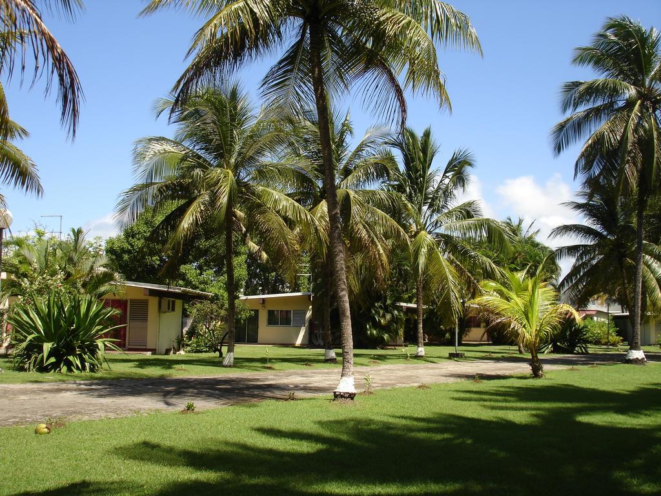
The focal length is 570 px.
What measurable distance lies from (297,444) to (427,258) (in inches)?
561

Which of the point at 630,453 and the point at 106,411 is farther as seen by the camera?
the point at 106,411

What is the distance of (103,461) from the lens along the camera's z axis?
604cm

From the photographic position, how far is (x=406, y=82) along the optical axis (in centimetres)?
1103

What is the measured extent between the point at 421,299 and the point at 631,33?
12248mm

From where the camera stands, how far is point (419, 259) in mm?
20016

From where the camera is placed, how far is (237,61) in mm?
11016

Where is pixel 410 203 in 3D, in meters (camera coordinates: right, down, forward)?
(3.17, -1.79, 22.78)

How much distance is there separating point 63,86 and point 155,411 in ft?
17.4

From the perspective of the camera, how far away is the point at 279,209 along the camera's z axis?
15617mm

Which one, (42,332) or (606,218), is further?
(606,218)

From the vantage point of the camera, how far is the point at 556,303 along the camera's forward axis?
1490cm

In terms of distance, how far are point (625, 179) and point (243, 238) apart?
13.5 meters

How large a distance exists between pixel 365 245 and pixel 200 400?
882 cm

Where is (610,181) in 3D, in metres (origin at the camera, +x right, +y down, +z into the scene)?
(10.75, -2.56, 21.94)

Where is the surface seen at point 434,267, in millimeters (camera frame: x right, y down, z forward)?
(3687, 696, 20250)

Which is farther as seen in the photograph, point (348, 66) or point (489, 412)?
point (348, 66)

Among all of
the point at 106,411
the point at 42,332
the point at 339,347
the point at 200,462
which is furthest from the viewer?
the point at 339,347

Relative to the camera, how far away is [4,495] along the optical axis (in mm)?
4867

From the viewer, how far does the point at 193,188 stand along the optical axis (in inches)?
663

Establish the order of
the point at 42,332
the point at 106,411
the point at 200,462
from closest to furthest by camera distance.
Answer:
the point at 200,462
the point at 106,411
the point at 42,332

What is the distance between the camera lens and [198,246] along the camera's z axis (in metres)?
26.1

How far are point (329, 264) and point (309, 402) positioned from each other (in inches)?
394
